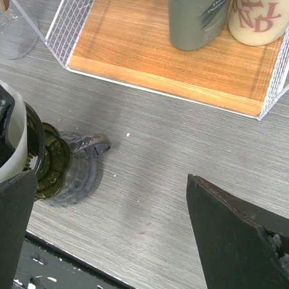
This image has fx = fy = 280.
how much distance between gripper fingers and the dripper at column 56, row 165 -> 6.1 inches
